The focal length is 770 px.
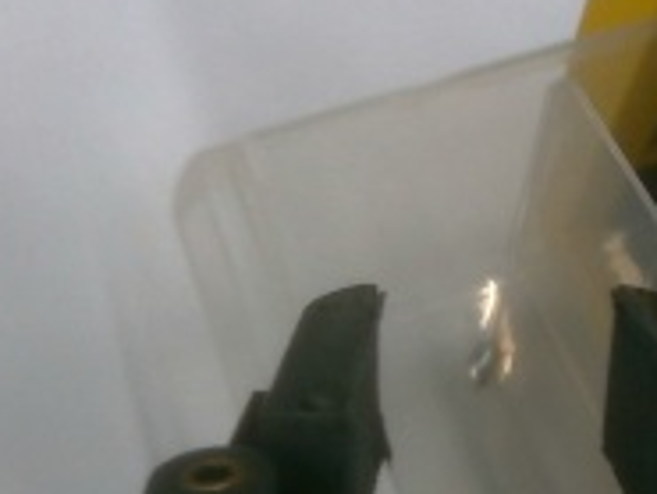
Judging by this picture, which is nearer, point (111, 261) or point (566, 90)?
point (566, 90)

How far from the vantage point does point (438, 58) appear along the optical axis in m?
0.29

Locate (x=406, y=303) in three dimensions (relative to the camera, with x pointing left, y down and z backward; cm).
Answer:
(-2.4, 1.7, -23.5)

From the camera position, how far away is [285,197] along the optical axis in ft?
0.50

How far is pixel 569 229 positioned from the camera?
0.567ft

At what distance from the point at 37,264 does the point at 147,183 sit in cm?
4.3

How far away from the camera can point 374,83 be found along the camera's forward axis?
285 mm

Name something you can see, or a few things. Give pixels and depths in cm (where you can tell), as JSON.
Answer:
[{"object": "clear plastic drawer", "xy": [385, 190]}, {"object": "small shiny screw", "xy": [484, 346], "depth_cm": 22.7}]

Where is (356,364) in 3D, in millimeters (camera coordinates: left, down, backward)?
(-3, 13, -84)

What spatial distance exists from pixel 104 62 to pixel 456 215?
0.17 meters

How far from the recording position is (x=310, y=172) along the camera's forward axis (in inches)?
5.97

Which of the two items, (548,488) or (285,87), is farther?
(285,87)

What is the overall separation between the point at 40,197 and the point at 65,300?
40mm

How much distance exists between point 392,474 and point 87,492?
0.271ft

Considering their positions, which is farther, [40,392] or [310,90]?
[310,90]

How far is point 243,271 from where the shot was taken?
5.10 inches

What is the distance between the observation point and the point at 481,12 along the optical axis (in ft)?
0.99

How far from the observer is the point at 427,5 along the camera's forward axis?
0.998 feet
